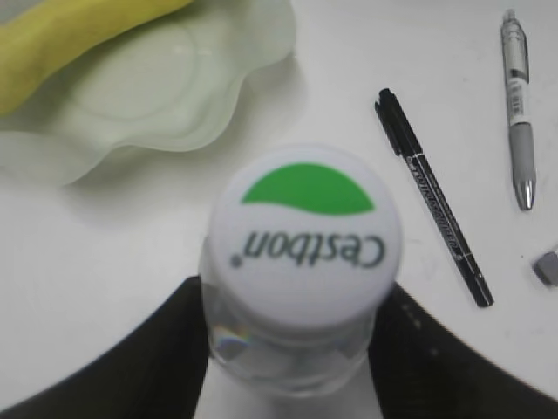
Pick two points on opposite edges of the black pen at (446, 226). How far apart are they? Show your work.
Physical span ≈ 13.7 cm
Opposite edges: (380, 93), (486, 306)
Span in the image = √((486 - 380)² + (306 - 93)²) = 238 px
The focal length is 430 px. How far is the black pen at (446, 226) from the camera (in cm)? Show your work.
Depth = focal length · physical span / span in the image = 430 · 13.7 / 238 = 24.8 cm
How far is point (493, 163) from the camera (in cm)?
25.7
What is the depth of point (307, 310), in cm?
7.5
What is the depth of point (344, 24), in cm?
29.1
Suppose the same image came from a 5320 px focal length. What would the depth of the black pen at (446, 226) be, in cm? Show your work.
Depth = focal length · physical span / span in the image = 5320 · 13.7 / 238 = 306.2 cm
